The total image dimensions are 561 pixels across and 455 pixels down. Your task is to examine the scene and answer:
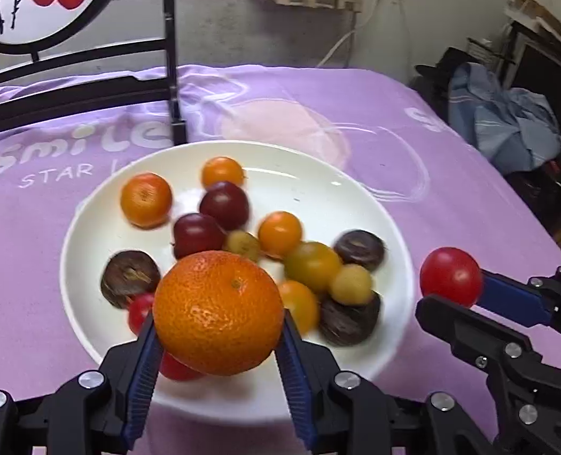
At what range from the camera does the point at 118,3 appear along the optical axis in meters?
0.698

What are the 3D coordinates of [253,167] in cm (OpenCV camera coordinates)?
(-2.5, -5.8, 31.6)

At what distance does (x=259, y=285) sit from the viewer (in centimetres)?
10.2

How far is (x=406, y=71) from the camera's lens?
1170mm

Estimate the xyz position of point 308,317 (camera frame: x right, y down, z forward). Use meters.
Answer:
(0.017, 0.053, 0.188)

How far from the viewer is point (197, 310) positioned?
8.9cm

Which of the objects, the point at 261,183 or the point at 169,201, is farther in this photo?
the point at 261,183

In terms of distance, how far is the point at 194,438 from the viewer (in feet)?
0.511

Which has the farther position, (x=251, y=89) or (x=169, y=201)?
(x=251, y=89)

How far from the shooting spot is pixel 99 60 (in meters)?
0.802

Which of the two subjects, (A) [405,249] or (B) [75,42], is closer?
(A) [405,249]

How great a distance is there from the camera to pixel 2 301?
0.592 ft

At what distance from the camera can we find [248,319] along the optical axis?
0.307ft

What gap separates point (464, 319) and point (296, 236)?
0.469 ft

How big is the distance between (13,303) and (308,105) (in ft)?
1.374

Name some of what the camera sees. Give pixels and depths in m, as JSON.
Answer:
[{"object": "plate", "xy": [95, 313], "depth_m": 0.179}]

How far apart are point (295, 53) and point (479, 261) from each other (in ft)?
3.155

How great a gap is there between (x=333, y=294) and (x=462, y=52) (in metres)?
1.202
